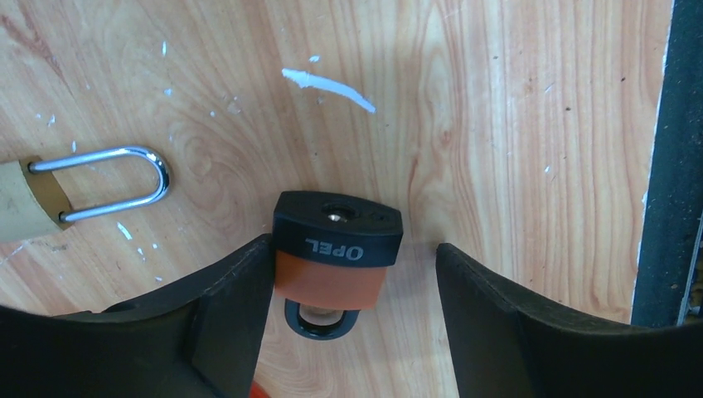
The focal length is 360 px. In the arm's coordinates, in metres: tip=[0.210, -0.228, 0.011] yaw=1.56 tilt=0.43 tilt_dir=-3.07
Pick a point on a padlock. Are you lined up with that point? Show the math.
Padlock: at (337, 231)
Where the gripper would land: (356, 247)
Offset right in the image ~ -0.005 m
Offset up in the image ~ 0.020 m
Image right, in the arm's axes = (cos(yaw), sin(yaw)) = (cos(1.56), sin(1.56)) = (0.011, 1.000)
Image up, in the arm's axes = (-sin(yaw), cos(yaw)) = (-1.000, 0.011)
Move = offset right * image right + offset up * image up = -0.005 * (0.011, 1.000) + 0.020 * (-1.000, 0.011) = (-0.020, -0.005) m
Goal = tip + move = (0.210, -0.228) + (-0.020, -0.005) = (0.190, -0.233) m
Length of the move = sqrt((-0.020)**2 + (-0.005)**2) = 0.021 m
Lined up (within 0.02 m)? 0.021 >= 0.02, so no
